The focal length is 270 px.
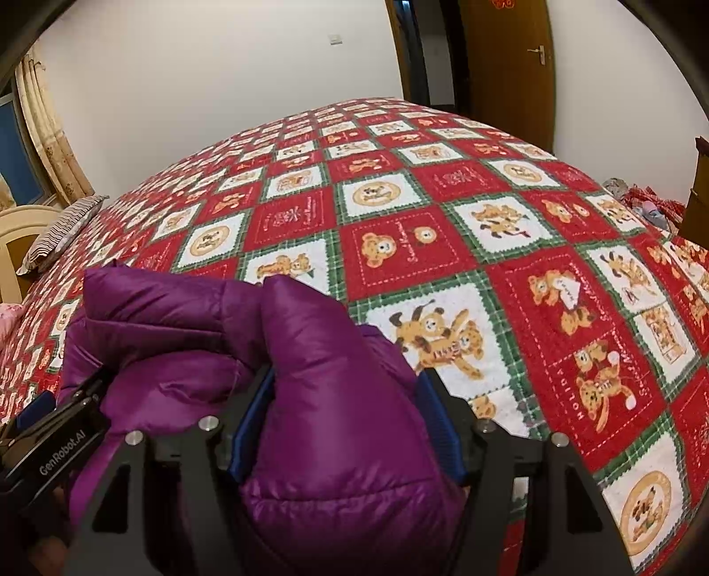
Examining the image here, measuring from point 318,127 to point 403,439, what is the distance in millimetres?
695

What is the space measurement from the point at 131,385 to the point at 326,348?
94 millimetres

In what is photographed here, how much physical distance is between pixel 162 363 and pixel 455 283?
173 mm

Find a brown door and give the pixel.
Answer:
(505, 62)

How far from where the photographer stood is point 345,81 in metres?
1.478

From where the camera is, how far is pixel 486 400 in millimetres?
114

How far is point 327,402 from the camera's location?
75 mm

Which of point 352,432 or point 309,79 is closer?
point 352,432

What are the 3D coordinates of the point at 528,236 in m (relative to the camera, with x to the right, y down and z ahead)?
(0.148, -0.054, 0.179)

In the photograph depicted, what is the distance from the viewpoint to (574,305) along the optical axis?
130mm

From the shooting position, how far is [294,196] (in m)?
0.303

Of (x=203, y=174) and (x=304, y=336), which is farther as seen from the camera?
(x=203, y=174)

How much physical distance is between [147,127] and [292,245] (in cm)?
207.8

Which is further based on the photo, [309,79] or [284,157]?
[309,79]

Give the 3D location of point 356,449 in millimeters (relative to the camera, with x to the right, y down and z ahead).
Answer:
(3, 38, 63)

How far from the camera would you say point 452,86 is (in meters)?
2.733

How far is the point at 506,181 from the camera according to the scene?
0.793ft

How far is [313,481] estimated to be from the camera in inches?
2.21

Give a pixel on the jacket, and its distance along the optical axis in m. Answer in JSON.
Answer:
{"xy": [337, 377], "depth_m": 0.082}
